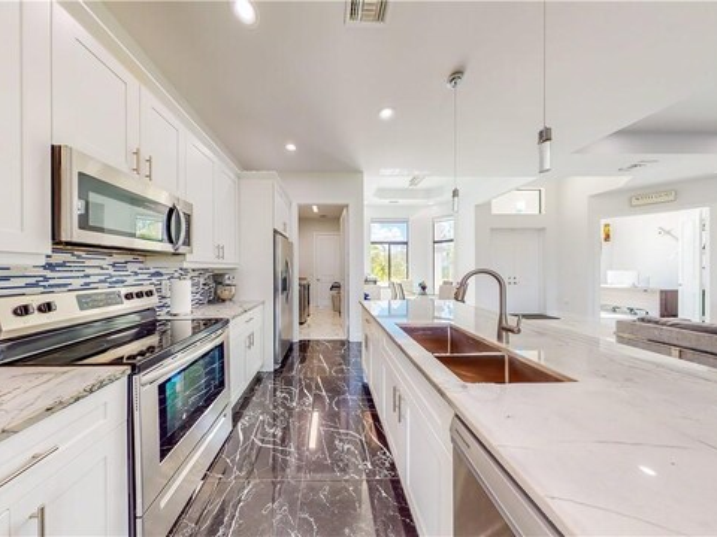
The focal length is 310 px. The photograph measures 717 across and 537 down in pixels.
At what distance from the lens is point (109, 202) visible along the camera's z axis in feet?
4.40

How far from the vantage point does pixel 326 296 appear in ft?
27.7

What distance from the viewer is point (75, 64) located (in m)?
1.20

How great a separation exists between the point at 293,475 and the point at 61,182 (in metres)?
1.89

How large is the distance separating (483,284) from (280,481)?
654 centimetres

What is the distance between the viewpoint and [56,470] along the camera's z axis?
807 mm

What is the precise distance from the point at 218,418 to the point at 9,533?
1315 mm

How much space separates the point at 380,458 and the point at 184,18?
3.08 m

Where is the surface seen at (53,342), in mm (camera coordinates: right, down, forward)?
(-1396, 336, 1258)

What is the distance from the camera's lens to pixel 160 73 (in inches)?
90.7

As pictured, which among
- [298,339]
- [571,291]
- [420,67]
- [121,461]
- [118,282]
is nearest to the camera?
[121,461]

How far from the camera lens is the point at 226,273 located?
11.5 feet

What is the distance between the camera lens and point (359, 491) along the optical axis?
1717 millimetres

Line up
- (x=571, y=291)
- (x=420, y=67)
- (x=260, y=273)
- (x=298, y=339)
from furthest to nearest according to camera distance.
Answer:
1. (x=571, y=291)
2. (x=298, y=339)
3. (x=260, y=273)
4. (x=420, y=67)

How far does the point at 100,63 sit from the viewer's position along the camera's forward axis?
1.35m

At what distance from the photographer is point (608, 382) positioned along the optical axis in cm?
103

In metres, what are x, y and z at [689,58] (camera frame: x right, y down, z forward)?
(2.40, -1.55, 2.50)

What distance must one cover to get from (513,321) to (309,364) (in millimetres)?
2647

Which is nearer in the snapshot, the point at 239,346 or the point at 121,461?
the point at 121,461

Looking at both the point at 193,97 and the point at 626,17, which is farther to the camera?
the point at 193,97

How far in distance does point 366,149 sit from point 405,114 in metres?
0.99

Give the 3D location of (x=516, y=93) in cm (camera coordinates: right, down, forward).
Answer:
(135, -155, 285)

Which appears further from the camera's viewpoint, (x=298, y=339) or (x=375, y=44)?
(x=298, y=339)
